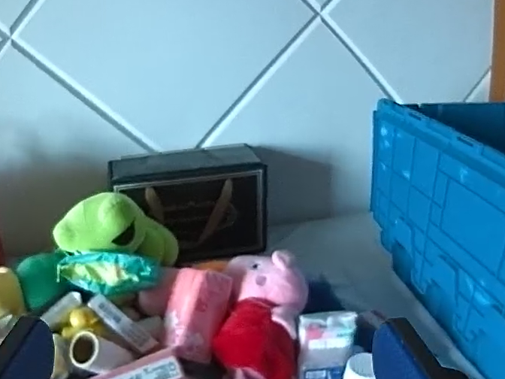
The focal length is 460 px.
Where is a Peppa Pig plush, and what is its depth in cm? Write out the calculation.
Position in the image: (254, 344)
Edge pixels: (225, 320), (296, 331)
Size in pixels = √((296 - 225)² + (331 - 320)²) = 72 px
Physical size ≈ 9.1 cm
Depth = focal length · physical size / size in pixels = 460 · 9.1 / 72 = 58.1 cm
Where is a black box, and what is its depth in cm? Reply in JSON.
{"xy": [208, 194], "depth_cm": 81.2}
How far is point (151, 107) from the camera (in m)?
0.87
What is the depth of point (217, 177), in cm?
80.6
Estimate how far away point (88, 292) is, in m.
0.65
